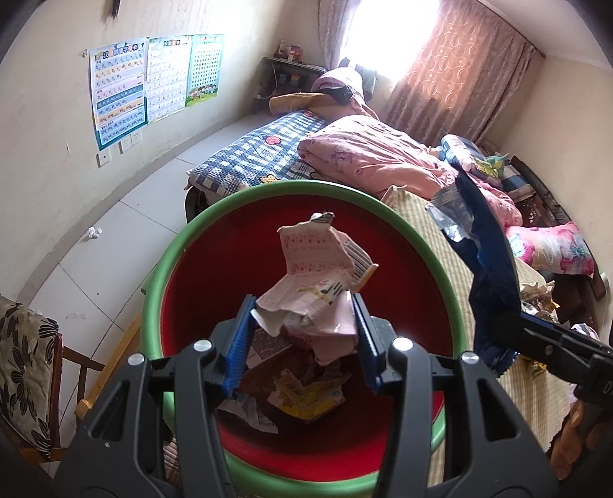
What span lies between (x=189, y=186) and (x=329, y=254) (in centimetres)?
84.4

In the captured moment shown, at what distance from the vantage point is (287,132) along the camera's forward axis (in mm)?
1128

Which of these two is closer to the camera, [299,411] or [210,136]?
[299,411]

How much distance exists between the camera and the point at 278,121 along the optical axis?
1.220 metres

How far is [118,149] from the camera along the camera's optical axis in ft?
3.127

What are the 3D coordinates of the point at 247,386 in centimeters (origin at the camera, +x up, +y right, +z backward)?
(-17.7, -6.9, -24.2)

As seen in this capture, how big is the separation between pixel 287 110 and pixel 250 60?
93.2 cm

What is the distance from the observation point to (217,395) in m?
0.060

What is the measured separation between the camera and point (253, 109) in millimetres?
2295

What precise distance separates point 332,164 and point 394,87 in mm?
1933

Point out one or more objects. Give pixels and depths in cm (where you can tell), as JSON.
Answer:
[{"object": "pink quilt", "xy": [376, 157], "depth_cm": 88.9}, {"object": "blue bag", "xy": [490, 261], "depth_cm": 8.8}, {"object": "crumpled pink wrapper", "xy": [320, 279], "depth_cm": 10.4}, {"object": "wooden chair", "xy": [38, 363]}, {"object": "paper scrap", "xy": [94, 231]}]

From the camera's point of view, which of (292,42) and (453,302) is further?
(292,42)

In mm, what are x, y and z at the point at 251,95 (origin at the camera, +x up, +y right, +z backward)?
(1543, -561, -2127)

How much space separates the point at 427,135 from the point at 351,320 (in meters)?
2.789

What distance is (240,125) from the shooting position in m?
2.077

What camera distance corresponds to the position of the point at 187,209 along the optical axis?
2.775 ft

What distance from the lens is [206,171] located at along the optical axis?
29.55 inches

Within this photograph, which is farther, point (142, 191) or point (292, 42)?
point (292, 42)
